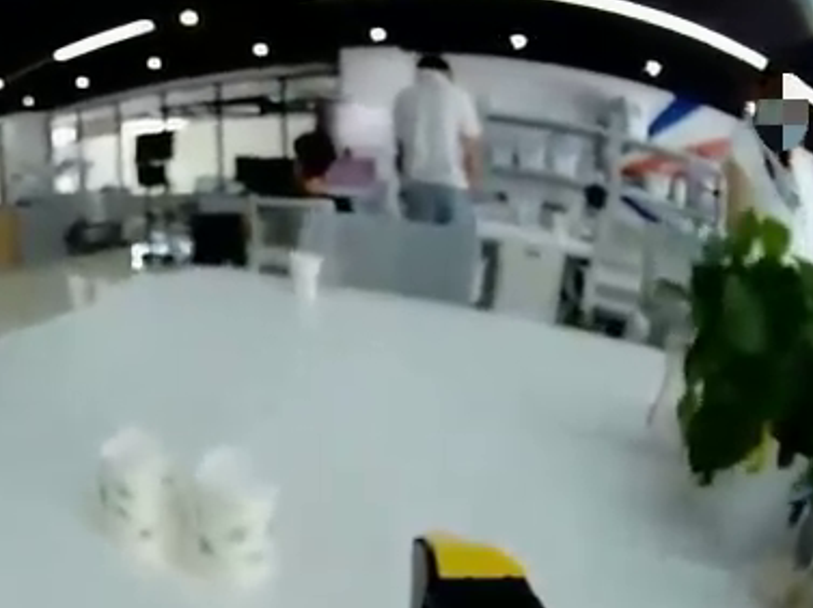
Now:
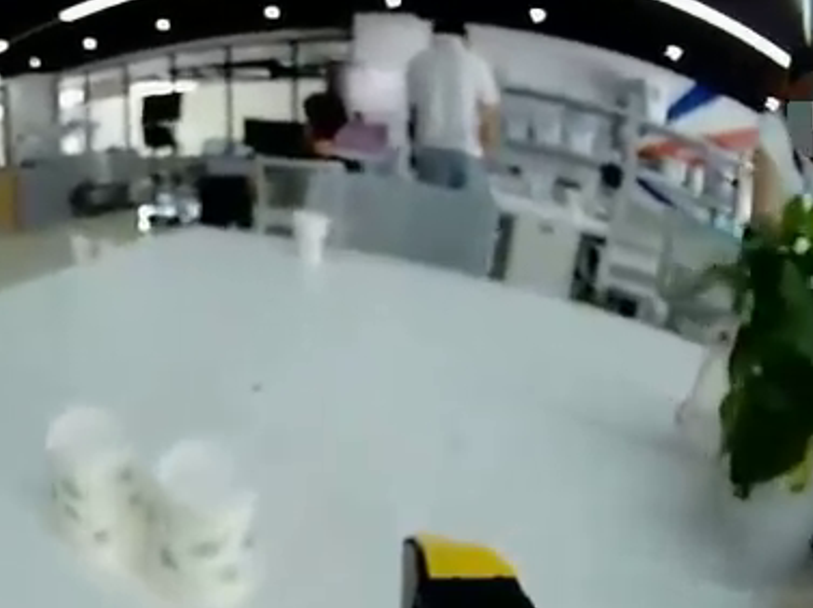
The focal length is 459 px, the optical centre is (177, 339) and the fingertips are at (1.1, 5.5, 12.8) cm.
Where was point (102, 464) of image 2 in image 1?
[147, 470]
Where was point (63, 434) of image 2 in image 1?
[116, 447]
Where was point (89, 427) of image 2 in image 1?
[136, 442]
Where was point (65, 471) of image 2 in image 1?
[117, 476]
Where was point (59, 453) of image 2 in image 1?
[112, 462]
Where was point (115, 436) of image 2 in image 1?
[156, 447]
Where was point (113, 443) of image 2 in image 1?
[155, 452]
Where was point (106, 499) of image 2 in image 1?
[151, 500]
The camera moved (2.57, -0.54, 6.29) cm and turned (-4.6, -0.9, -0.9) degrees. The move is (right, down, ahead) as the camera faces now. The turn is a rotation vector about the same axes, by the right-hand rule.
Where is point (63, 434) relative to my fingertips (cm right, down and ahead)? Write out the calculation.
In image 1: (116, 447)
Lens distortion: small
Without the rotation = (116, 447) rotated by (4.6, 0.9, 0.9) degrees = (123, 408)
Shift in x = 123 − 63 = 60 px
Pixels from centre = 123 − 177 = -54 px
Depth = (focal length × move right − pixels from centre × move ahead) / shift = (459 × 2.57 − (-54) × 6.29) / 60 = (1179.63 − (-339.66)) / 60 = 1519.29 / 60 = 25.3 cm
Right of the camera ≈ -6.5 cm
Down from the camera ≈ 5.4 cm
Offset = (right, down, depth) − fingertips = (-6.5, 5.4, 25.3) − (1.1, 5.5, 12.8) = (-7.6, -0.1, 12.5) cm
Between the fingers? no
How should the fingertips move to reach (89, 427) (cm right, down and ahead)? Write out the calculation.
In image 1: (136, 442)
Lens distortion: small
Without the rotation = (136, 442) rotated by (4.6, 0.9, 0.9) degrees = (143, 403)
Shift in x = 143 − 89 = 54 px
Pixels from centre = 143 − 177 = -34 px
Depth = (focal length × move right − pixels from centre × move ahead) / shift = (459 × 2.57 − (-34) × 6.29) / 54 = (1179.63 − (-213.86)) / 54 = 1393.49 / 54 = 25.8 cm
Right of the camera ≈ -5.1 cm
Down from the camera ≈ 5.1 cm
Offset = (right, down, depth) − fingertips = (-5.1, 5.1, 25.8) − (1.1, 5.5, 12.8) = (-6.2, -0.4, 13.0) cm
Between the fingers? no
